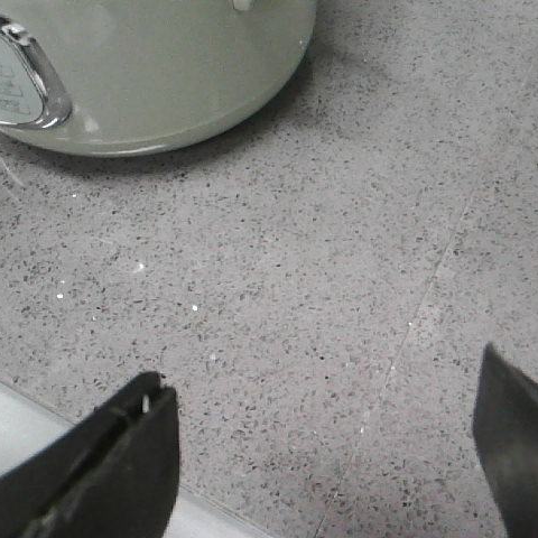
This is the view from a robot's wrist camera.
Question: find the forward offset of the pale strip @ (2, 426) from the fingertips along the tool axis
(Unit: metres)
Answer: 0.122 metres.

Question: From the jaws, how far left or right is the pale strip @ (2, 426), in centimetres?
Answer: Left by 15.2 centimetres.

